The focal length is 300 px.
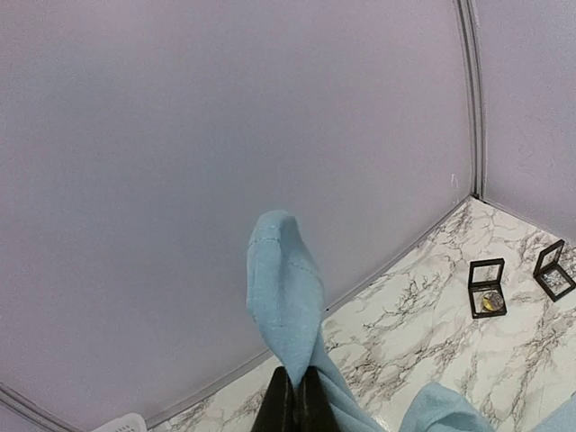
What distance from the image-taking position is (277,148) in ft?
1.44

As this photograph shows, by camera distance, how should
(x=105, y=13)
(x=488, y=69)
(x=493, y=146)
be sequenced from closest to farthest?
(x=105, y=13) → (x=488, y=69) → (x=493, y=146)

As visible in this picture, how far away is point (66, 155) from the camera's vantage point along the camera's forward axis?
0.30 meters

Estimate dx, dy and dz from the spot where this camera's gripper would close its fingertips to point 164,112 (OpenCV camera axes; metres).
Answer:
(-0.165, -0.192, 0.252)

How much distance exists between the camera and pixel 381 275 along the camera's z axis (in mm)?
646

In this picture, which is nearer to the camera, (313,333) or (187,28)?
(313,333)

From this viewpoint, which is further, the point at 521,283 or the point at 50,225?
the point at 521,283

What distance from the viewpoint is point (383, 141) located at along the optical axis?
0.53m

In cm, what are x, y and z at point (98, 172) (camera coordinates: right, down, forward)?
(-25.0, -6.4, 33.2)

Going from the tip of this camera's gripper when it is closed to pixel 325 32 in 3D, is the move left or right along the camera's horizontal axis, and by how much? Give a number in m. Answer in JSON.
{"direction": "right", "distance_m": 0.047}

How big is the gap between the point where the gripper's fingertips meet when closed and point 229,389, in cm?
54.7

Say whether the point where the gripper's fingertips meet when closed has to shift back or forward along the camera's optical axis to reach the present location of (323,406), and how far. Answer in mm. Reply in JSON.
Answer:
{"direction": "back", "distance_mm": 26}

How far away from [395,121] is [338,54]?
175mm

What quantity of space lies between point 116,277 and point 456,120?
74.9 centimetres

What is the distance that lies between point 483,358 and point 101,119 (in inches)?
26.70

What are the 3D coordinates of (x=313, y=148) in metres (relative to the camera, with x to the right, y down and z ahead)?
(0.031, -0.115, 0.468)

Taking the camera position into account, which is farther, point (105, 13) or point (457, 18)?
point (457, 18)

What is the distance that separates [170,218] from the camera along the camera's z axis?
404 mm

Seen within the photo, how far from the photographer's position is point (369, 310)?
589mm

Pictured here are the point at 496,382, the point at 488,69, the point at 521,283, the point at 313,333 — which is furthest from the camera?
the point at 488,69

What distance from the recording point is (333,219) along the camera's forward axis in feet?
1.78

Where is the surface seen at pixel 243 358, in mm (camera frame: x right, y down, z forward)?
(-103, 281, 577)

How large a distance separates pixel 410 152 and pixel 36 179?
2.102ft

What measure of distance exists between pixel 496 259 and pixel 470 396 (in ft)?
0.82

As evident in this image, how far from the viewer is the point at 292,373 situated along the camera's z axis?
8.7 centimetres

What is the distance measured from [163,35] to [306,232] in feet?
1.25

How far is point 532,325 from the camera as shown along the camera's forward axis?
1.359ft
